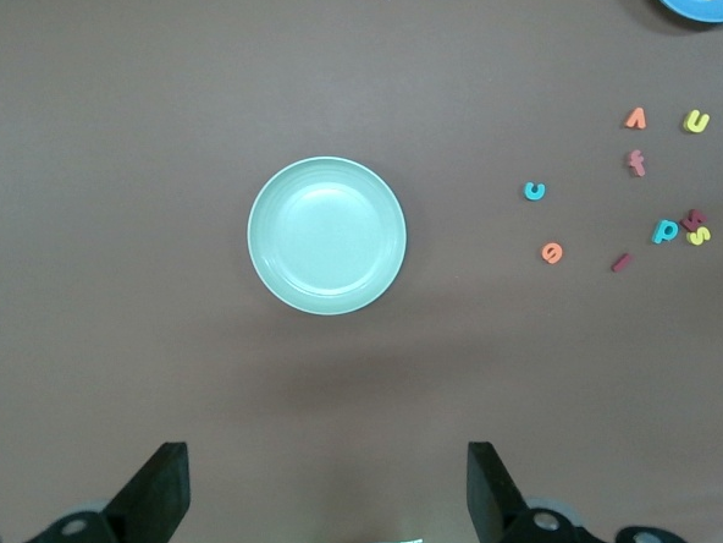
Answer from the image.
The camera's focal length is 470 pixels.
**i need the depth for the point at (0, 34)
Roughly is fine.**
about 570 millimetres

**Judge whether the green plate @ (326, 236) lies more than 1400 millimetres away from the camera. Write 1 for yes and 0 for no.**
0

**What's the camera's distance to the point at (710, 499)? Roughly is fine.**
about 683 millimetres

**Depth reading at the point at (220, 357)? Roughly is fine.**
about 641 millimetres

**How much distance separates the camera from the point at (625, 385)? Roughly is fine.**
about 652 millimetres

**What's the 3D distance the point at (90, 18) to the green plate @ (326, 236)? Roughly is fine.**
about 387 millimetres

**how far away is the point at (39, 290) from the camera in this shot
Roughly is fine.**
about 624 millimetres

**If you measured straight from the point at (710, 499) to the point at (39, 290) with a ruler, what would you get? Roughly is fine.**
about 986 millimetres

